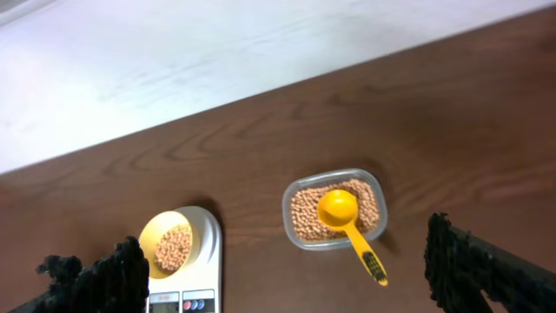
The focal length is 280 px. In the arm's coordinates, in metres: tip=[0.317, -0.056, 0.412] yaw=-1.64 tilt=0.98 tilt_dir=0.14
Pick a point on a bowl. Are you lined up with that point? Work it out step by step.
Bowl: pixel (327, 178)
Where the gripper would land if lowered vertically: (354, 305)
Offset right in the image: about -0.017 m
Offset up in the image: about 0.189 m
Image right, in the arm's axes = (cos(yaw), sin(yaw)) = (cos(-1.64), sin(-1.64)) = (-0.069, -0.998)
Image up, in the arm's axes = (-sin(yaw), cos(yaw)) = (0.998, -0.069)
Move = offset right * image right + offset up * image up = -0.017 * (-0.069, -0.998) + 0.189 * (0.998, -0.069) = (0.190, 0.004) m
New position = tip + move = (0.317, -0.056) + (0.190, 0.004) = (0.507, -0.052) m
Length of the move = sqrt(0.190^2 + 0.004^2) = 0.190 m
Lined up (within 0.02 m)? 0.190 >= 0.02, so no
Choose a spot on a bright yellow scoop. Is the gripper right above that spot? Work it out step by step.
Bright yellow scoop: pixel (339, 209)
Where the gripper would land if lowered vertically: (354, 305)
Offset right in the image: about -0.003 m
Offset up in the image: about 0.136 m
Image right, in the arm's axes = (cos(yaw), sin(yaw)) = (cos(-1.64), sin(-1.64)) = (-0.069, -0.998)
Image up, in the arm's axes = (-sin(yaw), cos(yaw)) = (0.998, -0.069)
Move = offset right * image right + offset up * image up = -0.003 * (-0.069, -0.998) + 0.136 * (0.998, -0.069) = (0.136, -0.006) m
New position = tip + move = (0.317, -0.056) + (0.136, -0.006) = (0.453, -0.062) m
Length of the move = sqrt(0.136^2 + (-0.006)^2) = 0.136 m
Lined up (within 0.02 m)? 0.136 >= 0.02, so no
